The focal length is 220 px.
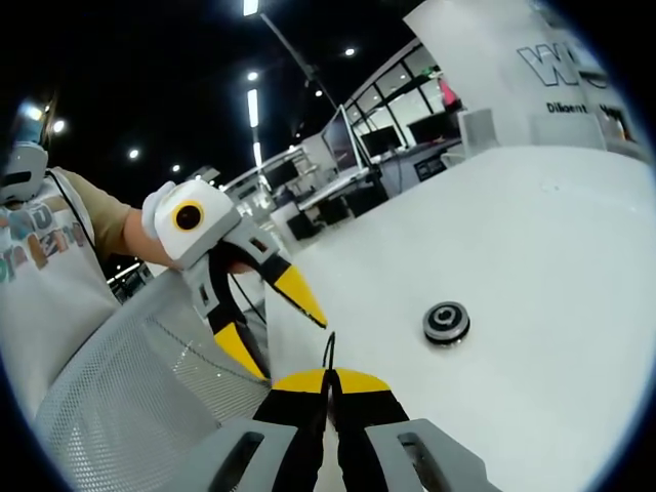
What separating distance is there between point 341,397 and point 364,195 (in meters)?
2.366

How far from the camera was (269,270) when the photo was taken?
0.159 meters

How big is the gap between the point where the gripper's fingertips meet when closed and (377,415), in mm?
67

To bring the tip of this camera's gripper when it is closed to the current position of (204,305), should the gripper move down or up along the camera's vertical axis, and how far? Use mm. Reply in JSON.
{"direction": "up", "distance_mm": 25}

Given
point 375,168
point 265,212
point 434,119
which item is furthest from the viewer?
point 265,212

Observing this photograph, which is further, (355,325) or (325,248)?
(325,248)

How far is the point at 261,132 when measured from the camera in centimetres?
335.8

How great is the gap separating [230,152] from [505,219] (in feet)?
14.060

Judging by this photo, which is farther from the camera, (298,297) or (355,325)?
(355,325)

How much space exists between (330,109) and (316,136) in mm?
734

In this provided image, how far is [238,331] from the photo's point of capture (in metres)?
0.146

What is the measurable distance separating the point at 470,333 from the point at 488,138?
1743 mm

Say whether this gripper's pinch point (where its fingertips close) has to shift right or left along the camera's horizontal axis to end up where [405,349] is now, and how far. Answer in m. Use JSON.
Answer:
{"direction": "right", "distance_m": 0.065}

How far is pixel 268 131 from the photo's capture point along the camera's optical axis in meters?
3.441

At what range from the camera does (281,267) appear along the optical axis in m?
0.160

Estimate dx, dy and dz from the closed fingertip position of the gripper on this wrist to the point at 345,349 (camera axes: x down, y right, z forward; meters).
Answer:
(0.029, 0.012, 0.090)

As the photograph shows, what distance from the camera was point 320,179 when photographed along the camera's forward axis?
3.905m

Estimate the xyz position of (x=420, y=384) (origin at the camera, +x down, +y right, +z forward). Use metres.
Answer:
(0.096, 0.071, 0.140)

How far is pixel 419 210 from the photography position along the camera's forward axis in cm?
45.9

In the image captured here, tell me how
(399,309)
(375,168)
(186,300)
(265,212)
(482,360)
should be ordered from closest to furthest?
(482,360), (399,309), (186,300), (375,168), (265,212)

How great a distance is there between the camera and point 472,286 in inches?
7.83

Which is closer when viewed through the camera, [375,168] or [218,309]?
[218,309]

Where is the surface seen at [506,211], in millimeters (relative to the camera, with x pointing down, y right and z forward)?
(-87, 302, 274)

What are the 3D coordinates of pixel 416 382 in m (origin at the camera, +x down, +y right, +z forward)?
(0.096, 0.069, 0.144)

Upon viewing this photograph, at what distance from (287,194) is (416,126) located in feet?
7.306

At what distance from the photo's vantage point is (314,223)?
3368mm

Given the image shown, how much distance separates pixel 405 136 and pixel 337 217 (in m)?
1.877
